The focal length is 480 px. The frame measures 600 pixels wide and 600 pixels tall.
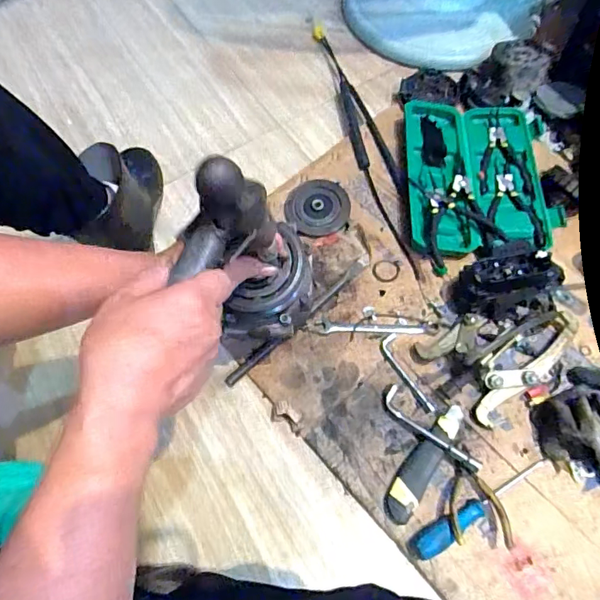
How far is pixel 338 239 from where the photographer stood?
775mm

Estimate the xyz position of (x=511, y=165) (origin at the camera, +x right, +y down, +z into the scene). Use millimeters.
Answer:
(356, -226, 811)

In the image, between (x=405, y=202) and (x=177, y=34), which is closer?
(x=405, y=202)

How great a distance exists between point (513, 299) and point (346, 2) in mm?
784

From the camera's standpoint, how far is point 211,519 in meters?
0.613

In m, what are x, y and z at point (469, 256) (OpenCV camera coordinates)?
(0.256, -0.065, 0.728)

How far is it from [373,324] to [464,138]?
40.0 centimetres

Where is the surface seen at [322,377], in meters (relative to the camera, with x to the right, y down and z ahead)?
(0.031, 0.108, 0.669)

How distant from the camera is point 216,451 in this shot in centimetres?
63.8

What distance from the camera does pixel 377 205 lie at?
0.808 m

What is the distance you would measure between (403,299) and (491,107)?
42.5cm

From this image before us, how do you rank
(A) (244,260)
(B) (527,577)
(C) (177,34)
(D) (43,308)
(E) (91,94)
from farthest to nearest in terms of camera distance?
(C) (177,34), (E) (91,94), (B) (527,577), (A) (244,260), (D) (43,308)

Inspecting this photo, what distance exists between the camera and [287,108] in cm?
94.2

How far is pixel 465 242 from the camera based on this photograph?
2.453ft

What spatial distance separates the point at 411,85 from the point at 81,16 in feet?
2.454

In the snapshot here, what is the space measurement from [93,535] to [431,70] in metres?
0.990

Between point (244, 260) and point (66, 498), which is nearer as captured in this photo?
point (66, 498)

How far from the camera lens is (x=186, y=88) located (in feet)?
3.267

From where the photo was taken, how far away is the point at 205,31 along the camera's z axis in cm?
104.3

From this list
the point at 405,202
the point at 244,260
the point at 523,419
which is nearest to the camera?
the point at 244,260

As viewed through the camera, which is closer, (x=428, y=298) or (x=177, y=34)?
(x=428, y=298)

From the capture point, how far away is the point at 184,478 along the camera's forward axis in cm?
62.3

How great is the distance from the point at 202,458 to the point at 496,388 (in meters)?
0.394
